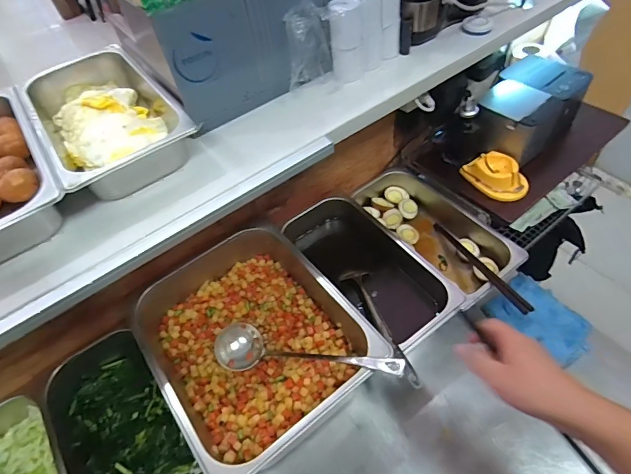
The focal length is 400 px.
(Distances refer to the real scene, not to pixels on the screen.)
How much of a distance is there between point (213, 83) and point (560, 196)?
854 millimetres

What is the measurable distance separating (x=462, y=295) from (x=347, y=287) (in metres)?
0.193

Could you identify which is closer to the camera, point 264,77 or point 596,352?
point 264,77

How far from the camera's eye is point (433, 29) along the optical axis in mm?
665

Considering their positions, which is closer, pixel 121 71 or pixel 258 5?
pixel 258 5

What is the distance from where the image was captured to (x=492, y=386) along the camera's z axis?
0.419m

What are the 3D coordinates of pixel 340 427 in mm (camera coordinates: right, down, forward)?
(39, 298, 626)

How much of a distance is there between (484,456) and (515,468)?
0.140ft

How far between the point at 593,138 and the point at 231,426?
854mm

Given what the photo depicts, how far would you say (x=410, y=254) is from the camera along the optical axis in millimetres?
670

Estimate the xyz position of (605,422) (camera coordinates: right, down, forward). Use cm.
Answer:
(25.5, 16.3, 35.2)

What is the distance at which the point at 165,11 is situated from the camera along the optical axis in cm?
45.8

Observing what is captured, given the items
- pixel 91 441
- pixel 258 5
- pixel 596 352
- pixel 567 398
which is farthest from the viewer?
pixel 596 352

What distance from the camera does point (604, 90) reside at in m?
1.697

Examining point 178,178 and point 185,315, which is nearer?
point 178,178

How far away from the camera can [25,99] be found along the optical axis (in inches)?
22.49

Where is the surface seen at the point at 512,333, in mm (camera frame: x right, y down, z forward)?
(217, 106, 442)

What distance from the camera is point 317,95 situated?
61.6 cm

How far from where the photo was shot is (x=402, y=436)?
1.994 ft

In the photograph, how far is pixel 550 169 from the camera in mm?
772

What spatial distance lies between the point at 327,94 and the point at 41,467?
2.282 ft

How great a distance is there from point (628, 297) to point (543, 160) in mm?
1102

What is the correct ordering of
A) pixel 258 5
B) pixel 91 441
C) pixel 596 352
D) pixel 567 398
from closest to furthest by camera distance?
1. pixel 567 398
2. pixel 258 5
3. pixel 91 441
4. pixel 596 352
